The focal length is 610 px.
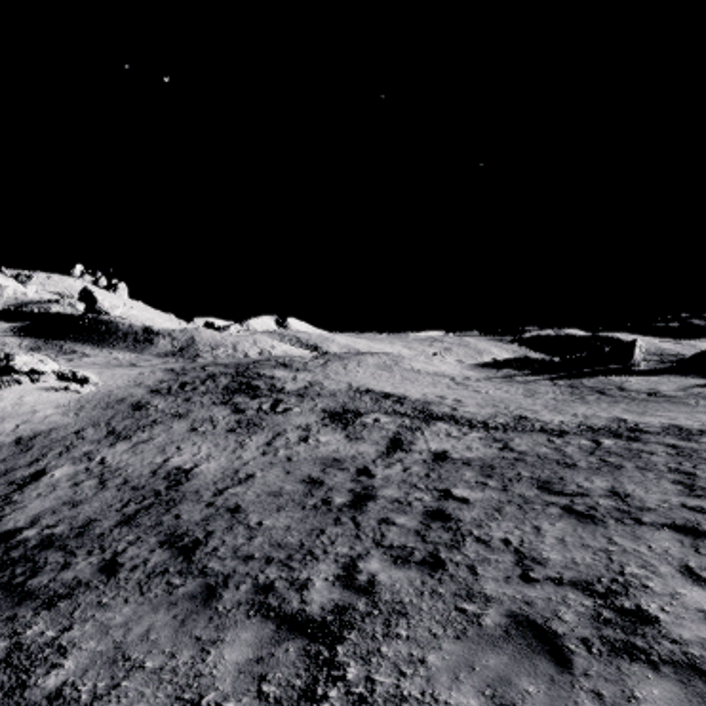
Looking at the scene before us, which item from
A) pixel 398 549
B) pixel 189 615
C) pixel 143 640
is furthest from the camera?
pixel 398 549

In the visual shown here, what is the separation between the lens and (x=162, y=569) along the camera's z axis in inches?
367

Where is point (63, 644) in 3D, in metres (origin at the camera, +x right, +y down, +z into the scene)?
(-3.06, 3.16, 7.18)

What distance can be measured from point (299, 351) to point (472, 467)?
5203 centimetres

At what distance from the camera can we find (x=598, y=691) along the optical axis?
496 centimetres

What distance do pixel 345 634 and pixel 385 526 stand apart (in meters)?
3.73

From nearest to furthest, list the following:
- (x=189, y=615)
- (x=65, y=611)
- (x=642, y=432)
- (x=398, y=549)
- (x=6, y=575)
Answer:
(x=189, y=615)
(x=65, y=611)
(x=398, y=549)
(x=6, y=575)
(x=642, y=432)

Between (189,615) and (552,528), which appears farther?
(552,528)

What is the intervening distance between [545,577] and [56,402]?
986 inches

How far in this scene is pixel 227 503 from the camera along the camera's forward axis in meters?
12.9

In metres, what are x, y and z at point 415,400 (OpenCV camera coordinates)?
(3.05, 2.22, 27.75)

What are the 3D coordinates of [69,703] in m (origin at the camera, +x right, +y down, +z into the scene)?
(-2.45, 3.11, 5.89)

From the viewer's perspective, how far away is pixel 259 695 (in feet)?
18.4

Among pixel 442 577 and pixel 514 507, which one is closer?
pixel 442 577

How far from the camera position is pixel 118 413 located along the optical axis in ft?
84.5

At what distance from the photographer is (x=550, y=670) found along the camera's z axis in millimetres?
5361

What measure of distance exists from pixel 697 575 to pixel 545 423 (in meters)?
14.5

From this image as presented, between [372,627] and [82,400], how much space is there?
2477cm

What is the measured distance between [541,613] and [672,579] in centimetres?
187

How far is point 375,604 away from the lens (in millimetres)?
7218

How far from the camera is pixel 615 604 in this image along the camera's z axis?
21.3 ft

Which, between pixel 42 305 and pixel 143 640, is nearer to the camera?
pixel 143 640

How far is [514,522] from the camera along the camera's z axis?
31.9 ft
